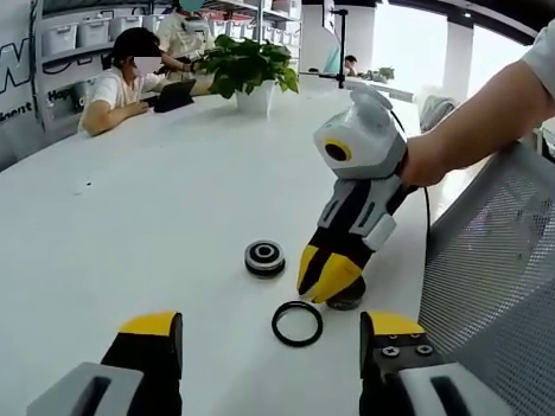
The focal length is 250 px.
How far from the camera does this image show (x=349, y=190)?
0.254 metres

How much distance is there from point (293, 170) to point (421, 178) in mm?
277

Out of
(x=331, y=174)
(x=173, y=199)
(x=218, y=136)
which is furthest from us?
(x=218, y=136)

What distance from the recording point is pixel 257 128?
707 millimetres

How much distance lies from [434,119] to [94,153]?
1.121 meters

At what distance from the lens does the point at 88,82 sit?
4.859 ft

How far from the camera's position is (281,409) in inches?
5.70

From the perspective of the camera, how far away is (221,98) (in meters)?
1.153

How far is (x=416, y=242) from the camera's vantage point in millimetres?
308

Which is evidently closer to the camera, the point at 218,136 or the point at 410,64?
the point at 218,136

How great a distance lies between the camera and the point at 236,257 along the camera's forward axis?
28.1 cm

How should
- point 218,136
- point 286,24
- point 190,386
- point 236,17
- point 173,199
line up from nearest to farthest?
point 190,386 < point 173,199 < point 218,136 < point 236,17 < point 286,24

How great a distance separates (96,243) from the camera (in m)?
0.280

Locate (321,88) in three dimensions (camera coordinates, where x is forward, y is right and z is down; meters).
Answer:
(1.606, 0.310, -0.839)

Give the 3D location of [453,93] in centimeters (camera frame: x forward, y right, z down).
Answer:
(379.0, 357.7, -231.1)

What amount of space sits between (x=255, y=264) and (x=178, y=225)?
0.138m

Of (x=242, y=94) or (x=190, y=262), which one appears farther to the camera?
(x=242, y=94)

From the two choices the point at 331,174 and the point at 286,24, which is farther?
the point at 286,24

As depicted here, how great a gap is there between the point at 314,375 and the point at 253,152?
0.464m

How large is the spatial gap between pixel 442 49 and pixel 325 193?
17.902 ft

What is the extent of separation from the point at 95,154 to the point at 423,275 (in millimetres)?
788

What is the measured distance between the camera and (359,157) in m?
0.212

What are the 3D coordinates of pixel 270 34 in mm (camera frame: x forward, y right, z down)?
(3220, -111, -2664)
